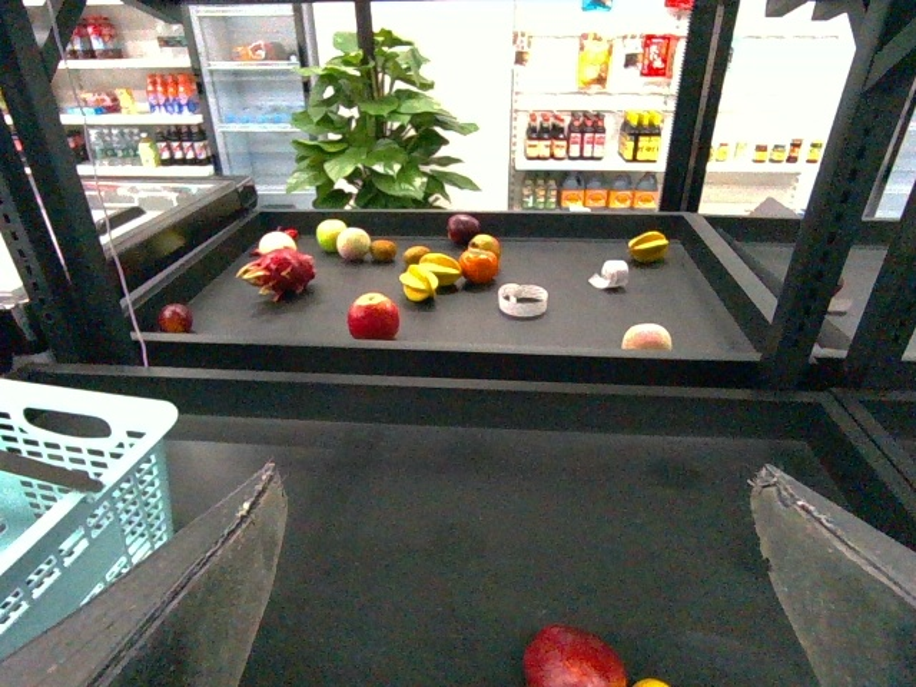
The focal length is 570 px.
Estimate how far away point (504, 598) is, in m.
0.582
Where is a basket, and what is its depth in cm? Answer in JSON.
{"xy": [62, 564], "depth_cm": 45.5}
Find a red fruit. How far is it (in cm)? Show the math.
Pixel: (564, 657)
Edge pixels: (524, 655), (617, 655)
Span in the image = 617 - 524 = 93 px
Real span ≈ 8.1 cm
Distance from the camera = focal length × real span / span in the image = 570 × 8.1 / 93 = 49.6 cm
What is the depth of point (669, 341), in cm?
95.0
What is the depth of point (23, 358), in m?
0.892
